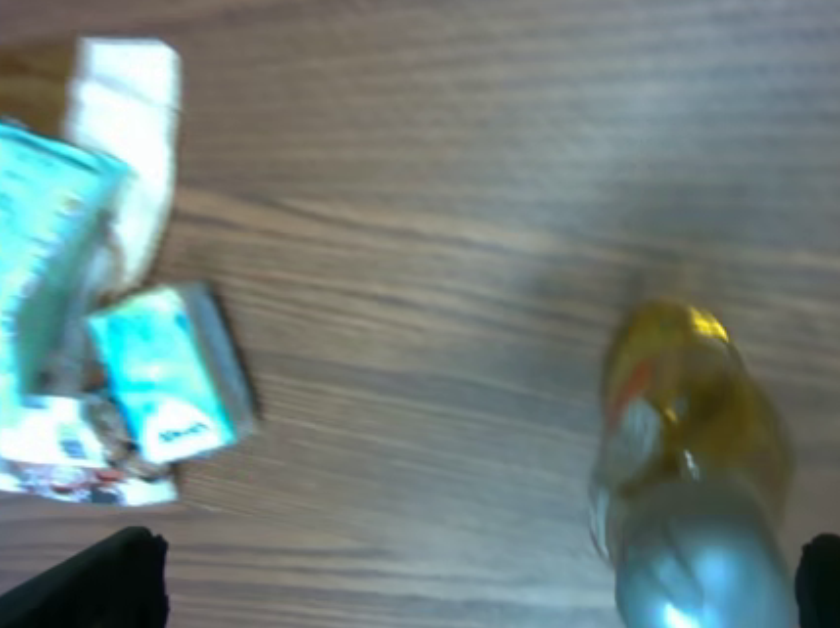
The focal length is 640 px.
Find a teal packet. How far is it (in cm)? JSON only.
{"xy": [161, 335], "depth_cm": 28.0}
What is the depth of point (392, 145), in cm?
27.0
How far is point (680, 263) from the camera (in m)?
0.256
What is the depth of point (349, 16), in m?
0.263
